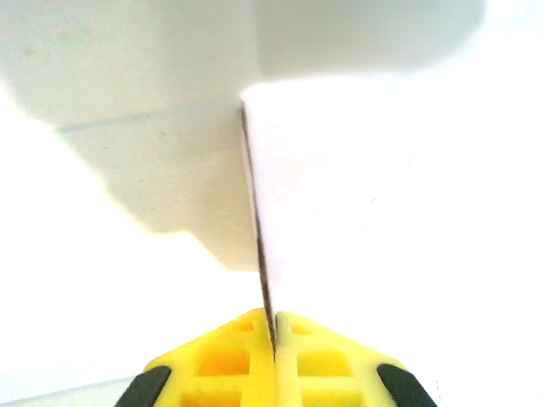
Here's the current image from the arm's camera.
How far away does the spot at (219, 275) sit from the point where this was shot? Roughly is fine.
approximately 19 cm
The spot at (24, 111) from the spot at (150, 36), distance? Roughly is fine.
approximately 9 cm
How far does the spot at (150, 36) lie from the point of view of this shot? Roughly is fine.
approximately 22 cm
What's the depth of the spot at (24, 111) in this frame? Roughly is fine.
approximately 21 cm
